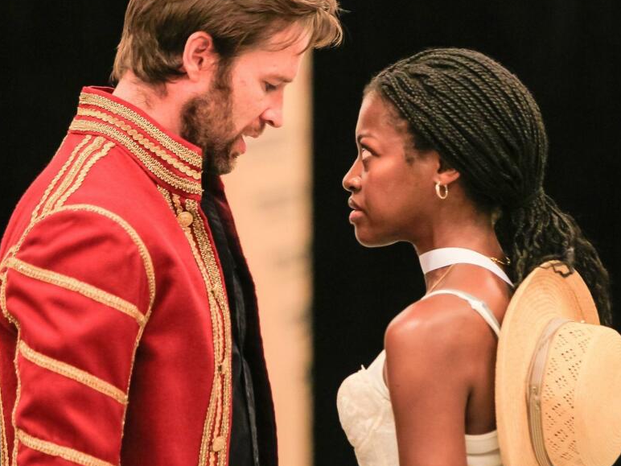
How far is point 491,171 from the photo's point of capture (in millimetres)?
4332

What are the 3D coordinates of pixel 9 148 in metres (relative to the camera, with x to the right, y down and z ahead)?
(-1.46, -0.41, 12.58)

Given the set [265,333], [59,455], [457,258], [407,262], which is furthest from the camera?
[407,262]

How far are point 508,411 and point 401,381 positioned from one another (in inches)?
7.2

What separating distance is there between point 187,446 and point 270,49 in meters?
0.71

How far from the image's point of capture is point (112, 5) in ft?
40.7

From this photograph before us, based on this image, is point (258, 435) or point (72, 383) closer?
point (72, 383)

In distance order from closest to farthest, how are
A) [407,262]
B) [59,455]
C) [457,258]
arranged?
[59,455] < [457,258] < [407,262]

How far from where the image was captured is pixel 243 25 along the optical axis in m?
4.15

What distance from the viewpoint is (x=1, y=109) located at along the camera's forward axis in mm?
12574

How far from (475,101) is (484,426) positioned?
0.57 meters

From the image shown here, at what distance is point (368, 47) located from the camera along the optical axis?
12.1m

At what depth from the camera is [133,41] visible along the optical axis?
4217 millimetres

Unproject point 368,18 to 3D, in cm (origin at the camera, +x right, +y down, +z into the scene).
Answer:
(27, -101, 1211)

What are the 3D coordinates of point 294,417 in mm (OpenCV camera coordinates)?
(-54, 630, 8827)

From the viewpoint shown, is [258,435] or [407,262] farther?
[407,262]

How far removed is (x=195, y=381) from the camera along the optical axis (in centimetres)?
394

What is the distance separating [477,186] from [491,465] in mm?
485

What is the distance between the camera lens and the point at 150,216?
153 inches

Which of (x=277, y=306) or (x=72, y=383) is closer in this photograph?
(x=72, y=383)

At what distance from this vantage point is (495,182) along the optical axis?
435 centimetres

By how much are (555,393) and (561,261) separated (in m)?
0.38

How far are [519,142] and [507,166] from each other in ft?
0.15
